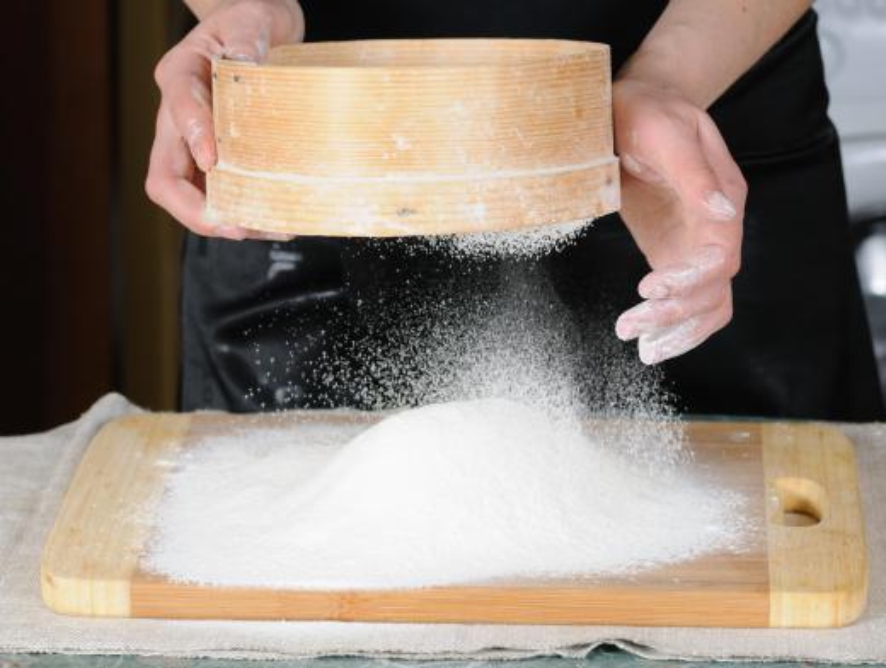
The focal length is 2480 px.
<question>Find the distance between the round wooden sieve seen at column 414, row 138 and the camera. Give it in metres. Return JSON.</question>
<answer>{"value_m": 1.111}</answer>
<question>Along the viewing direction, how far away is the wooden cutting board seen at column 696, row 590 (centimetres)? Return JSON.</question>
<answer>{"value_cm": 119.4}</answer>
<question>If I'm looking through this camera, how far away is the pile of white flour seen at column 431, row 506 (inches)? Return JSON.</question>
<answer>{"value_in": 49.3}</answer>
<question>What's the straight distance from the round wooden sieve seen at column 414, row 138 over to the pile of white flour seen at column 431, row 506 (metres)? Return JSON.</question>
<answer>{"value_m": 0.225}</answer>
